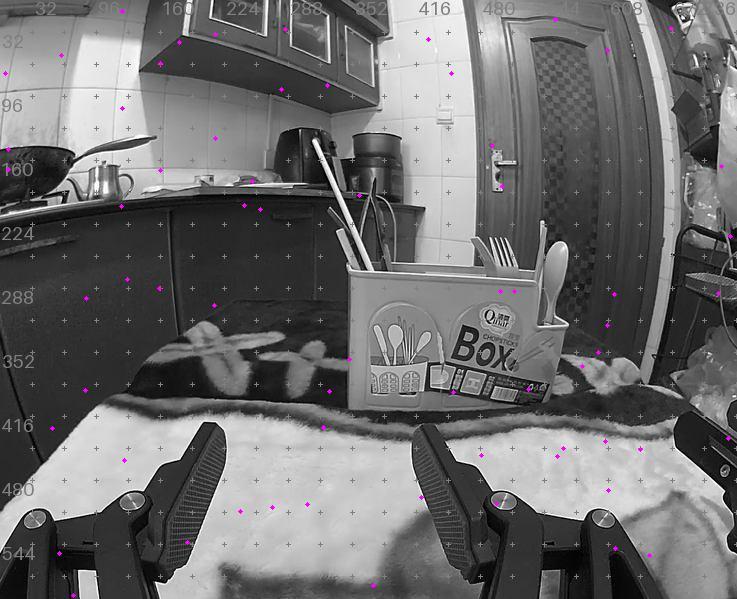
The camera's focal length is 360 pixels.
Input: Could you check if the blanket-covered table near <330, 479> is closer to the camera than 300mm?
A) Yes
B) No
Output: A) Yes
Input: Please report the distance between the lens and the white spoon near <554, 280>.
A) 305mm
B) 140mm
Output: A) 305mm
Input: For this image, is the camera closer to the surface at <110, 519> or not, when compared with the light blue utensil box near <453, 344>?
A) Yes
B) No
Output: A) Yes
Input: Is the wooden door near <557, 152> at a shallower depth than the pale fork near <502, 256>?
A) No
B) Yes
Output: A) No
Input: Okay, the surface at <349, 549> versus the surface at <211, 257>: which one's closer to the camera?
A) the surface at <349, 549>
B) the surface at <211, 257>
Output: A) the surface at <349, 549>
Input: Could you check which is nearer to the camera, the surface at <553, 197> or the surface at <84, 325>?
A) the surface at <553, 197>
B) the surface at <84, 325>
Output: B) the surface at <84, 325>
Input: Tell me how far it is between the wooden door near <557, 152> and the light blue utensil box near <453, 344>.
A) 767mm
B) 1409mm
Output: B) 1409mm
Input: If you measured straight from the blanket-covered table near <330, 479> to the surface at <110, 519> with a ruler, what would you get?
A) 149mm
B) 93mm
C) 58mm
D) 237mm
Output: A) 149mm
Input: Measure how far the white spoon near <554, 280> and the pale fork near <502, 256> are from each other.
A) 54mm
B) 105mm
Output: A) 54mm
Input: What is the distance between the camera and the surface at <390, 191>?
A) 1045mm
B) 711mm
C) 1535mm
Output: C) 1535mm
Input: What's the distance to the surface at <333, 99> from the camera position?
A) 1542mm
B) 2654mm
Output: A) 1542mm
